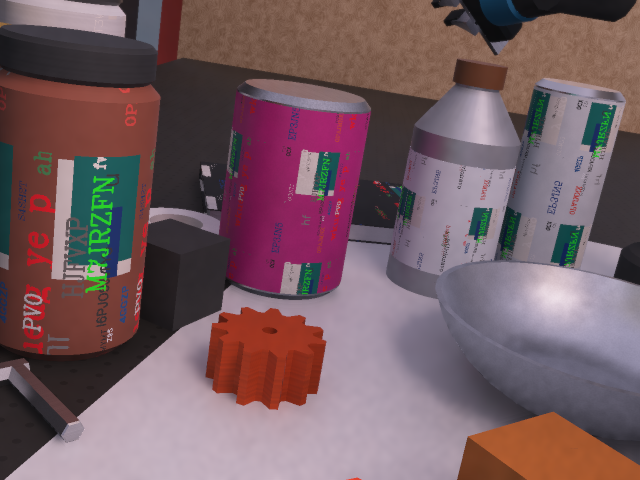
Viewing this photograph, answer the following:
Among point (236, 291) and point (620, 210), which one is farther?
point (620, 210)

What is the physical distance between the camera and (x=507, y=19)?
78.4cm

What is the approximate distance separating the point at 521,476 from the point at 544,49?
54.91 inches

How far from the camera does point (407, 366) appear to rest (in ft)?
1.227

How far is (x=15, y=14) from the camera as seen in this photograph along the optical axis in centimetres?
42.1

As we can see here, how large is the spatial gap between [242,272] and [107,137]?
0.144 meters

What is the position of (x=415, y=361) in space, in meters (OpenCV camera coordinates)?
(0.046, 0.059, 0.381)

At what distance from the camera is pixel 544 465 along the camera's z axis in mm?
228

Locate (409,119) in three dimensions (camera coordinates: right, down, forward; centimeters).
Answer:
(13.8, -18.5, 120.5)

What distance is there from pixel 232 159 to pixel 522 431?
0.233 meters

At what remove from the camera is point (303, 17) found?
150.6cm

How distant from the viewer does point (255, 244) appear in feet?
1.373

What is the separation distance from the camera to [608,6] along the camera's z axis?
702mm

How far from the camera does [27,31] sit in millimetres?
300

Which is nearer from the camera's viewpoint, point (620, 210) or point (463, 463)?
point (463, 463)

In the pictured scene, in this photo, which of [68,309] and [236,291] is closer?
[68,309]

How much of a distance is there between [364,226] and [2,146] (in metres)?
0.296
